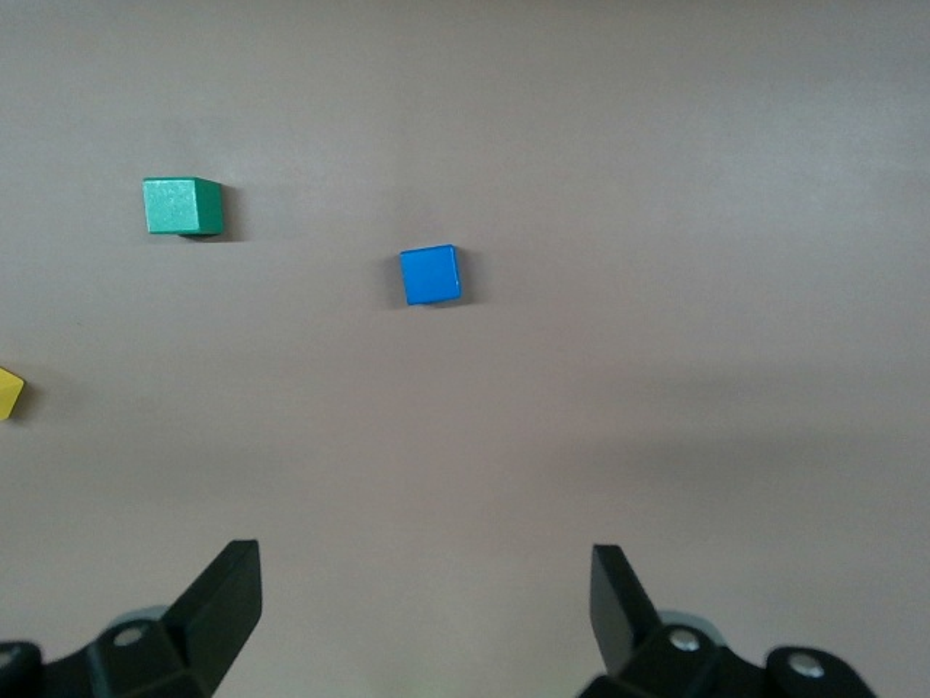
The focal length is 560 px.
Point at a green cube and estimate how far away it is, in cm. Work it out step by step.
Location: (182, 204)
Edges: (183, 178), (183, 236)
Apparent size = 236 - 178 = 58 px
True size ≈ 5.2 cm
Depth = focal length * true size / apparent size = 560 * 5.2 / 58 = 50.2 cm
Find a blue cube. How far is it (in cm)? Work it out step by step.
Location: (432, 275)
Edges: (402, 279), (460, 271)
Apparent size = sqrt((460 - 402)^2 + (279 - 271)^2) = 59 px
True size ≈ 5.4 cm
Depth = focal length * true size / apparent size = 560 * 5.4 / 59 = 51.3 cm
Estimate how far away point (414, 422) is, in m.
0.588
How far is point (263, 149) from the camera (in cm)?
54.6
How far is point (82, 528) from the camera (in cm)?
61.4
